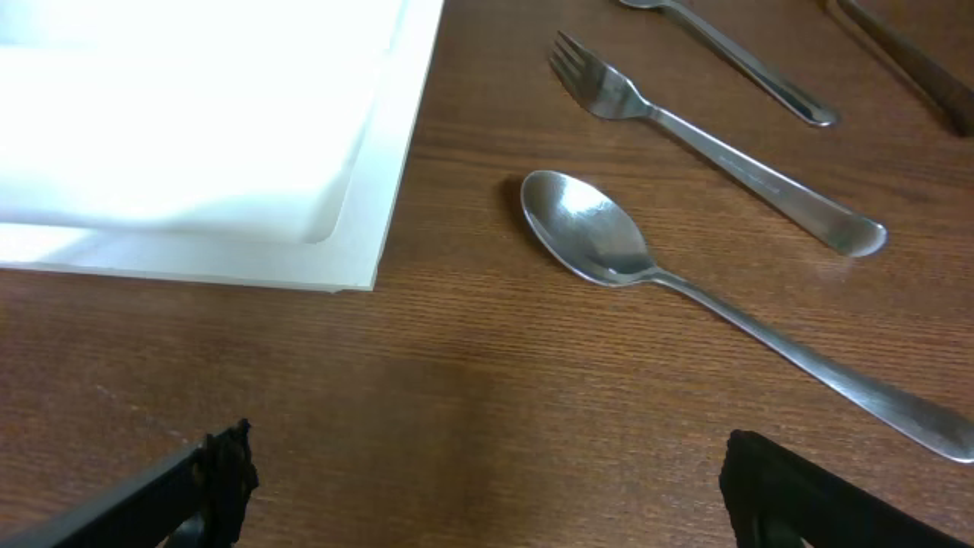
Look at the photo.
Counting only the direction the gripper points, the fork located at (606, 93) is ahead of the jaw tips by 21cm.
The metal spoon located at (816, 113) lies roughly 28cm from the fingertips.
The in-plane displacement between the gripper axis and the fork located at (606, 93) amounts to 7cm right and 5cm up.
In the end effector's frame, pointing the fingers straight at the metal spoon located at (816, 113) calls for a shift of 18cm right and 4cm up.
